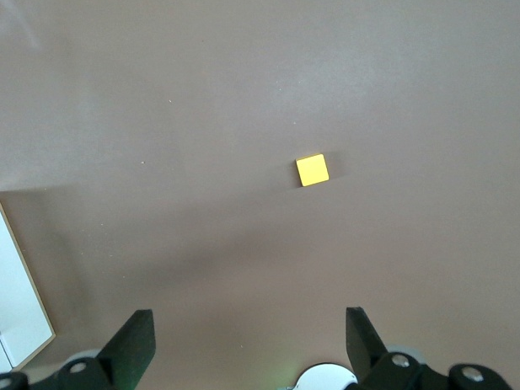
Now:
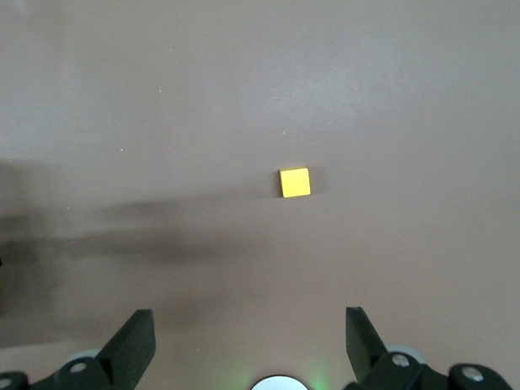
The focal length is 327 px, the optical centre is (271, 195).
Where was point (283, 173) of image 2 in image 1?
[299, 162]
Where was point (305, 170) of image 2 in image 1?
[321, 156]
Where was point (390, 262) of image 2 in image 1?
[422, 238]
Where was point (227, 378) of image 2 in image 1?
[273, 371]
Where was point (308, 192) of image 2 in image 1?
[326, 178]
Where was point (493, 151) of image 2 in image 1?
[517, 107]
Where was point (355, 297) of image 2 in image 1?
[391, 278]
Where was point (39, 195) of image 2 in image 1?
[74, 216]
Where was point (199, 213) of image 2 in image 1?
[223, 213]
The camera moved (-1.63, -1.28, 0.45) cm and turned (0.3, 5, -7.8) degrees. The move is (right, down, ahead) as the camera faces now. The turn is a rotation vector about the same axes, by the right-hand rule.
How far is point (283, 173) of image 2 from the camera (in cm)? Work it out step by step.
In image 1: (299, 162)
Lens distortion: small
Corrected for the turn = (299, 162) rotated by (-0.3, -5, 7.8) degrees = (275, 166)
Shift in x = 275 - 283 = -8 px, too small to triangulate
Depth by eye ≈ 61.2 cm
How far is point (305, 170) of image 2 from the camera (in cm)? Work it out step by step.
In image 1: (321, 156)
Lens distortion: small
Corrected for the turn = (321, 156) rotated by (-0.3, -5, 7.8) degrees = (297, 163)
Shift in x = 297 - 305 = -8 px, too small to triangulate
Depth by eye ≈ 60.7 cm
